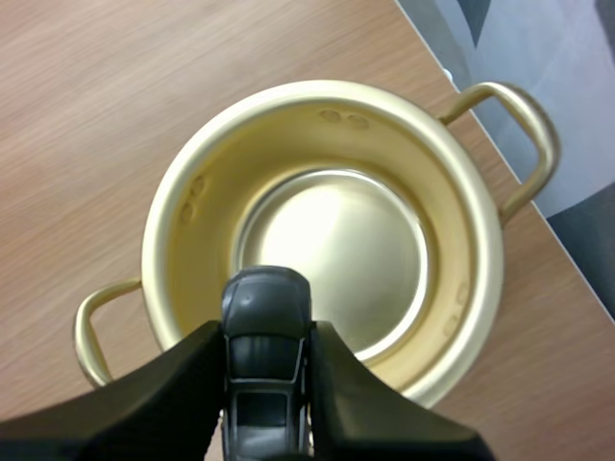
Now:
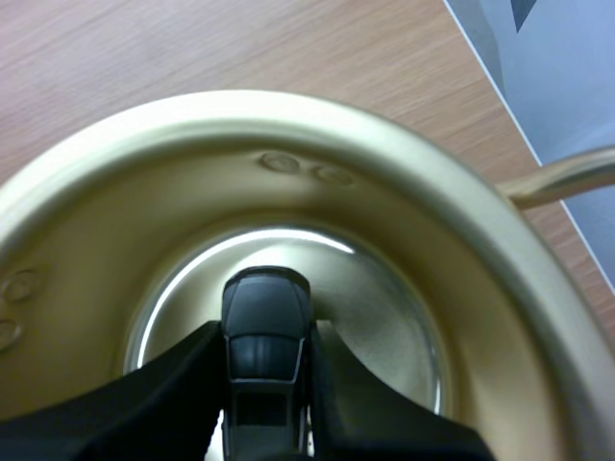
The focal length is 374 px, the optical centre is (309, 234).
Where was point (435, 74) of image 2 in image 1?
[412, 75]
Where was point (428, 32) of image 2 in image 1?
[406, 51]
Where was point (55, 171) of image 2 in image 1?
[220, 125]
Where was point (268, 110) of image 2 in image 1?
[325, 89]
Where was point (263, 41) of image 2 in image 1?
[307, 63]
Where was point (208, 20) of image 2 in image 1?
[272, 52]
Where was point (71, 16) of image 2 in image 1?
[187, 56]
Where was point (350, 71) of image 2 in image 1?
[361, 77]
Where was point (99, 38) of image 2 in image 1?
[204, 67]
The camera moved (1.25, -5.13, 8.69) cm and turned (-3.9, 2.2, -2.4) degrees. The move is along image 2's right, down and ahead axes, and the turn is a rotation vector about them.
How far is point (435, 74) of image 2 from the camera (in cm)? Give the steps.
Same point in image 1: (412, 75)
Lens distortion: small
Corrected for the turn = (412, 75) rotated by (3.9, -2.2, 2.4) degrees = (407, 50)
Disparity in x = 407 - 435 = -28 px
Pixels from centre = 407 - 309 = 98 px
Depth = (focal length · move right - pixels from centre · move ahead) / disparity = (374 · 1.25 - 98 · 8.69) / (-28) = (467.5 - 851.62) / (-28) = -384.12 / (-28) = 13.7 cm
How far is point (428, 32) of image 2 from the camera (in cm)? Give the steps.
Same point in image 1: (406, 51)
Lens distortion: small
Corrected for the turn = (406, 51) rotated by (3.9, -2.2, 2.4) degrees = (402, 24)
Disparity in x = 402 - 428 = -26 px
Pixels from centre = 402 - 309 = 93 px
Depth = (focal length · move right - pixels from centre · move ahead) / disparity = (374 · 1.25 - 93 · 8.69) / (-26) = (467.5 - 808.17) / (-26) = -340.67 / (-26) = 13.1 cm
